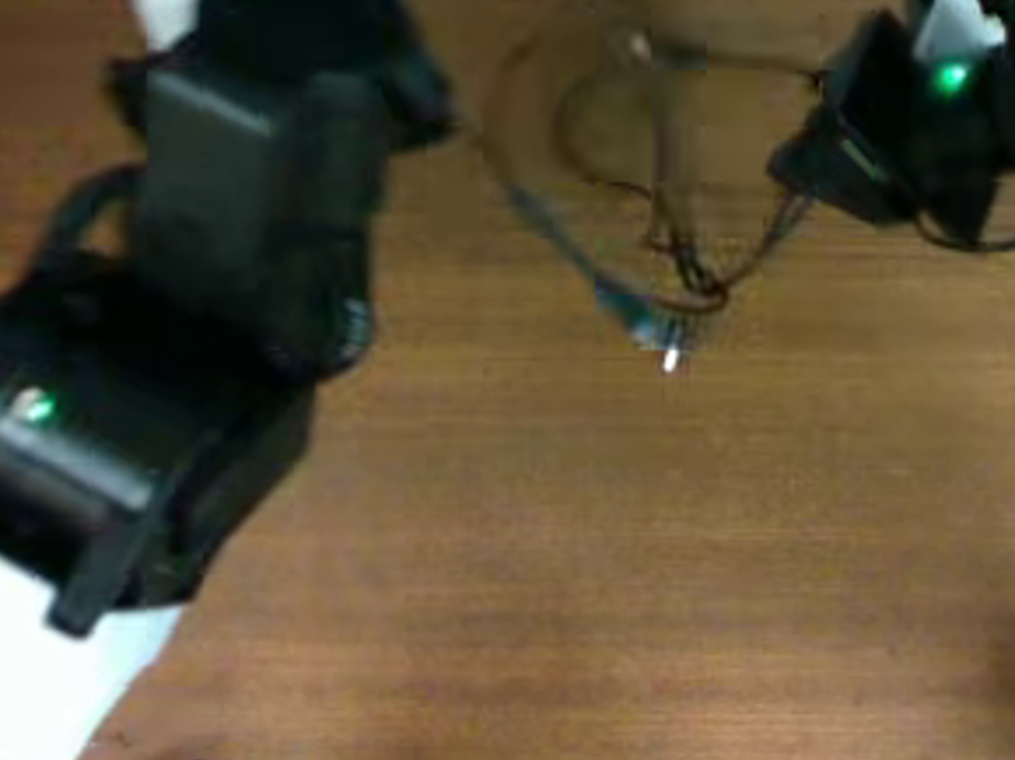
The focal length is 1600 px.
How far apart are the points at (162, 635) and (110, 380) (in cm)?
7.3
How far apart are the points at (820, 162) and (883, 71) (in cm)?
5.2
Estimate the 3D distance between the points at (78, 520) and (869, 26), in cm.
42.0
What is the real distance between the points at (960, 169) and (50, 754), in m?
0.424
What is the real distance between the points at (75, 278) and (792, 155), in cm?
40.6
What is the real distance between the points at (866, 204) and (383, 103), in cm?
34.3
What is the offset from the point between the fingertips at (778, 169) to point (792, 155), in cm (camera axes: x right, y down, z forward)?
0.6, -0.7, -1.2
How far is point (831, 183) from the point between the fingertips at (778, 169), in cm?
6.6
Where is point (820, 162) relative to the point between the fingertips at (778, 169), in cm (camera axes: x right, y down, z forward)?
1.4, -0.2, -6.6
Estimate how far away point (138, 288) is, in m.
0.444
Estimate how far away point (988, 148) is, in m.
0.664
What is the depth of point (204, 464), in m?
0.401
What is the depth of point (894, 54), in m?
0.705
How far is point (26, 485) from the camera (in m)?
0.398
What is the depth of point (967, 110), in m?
0.664
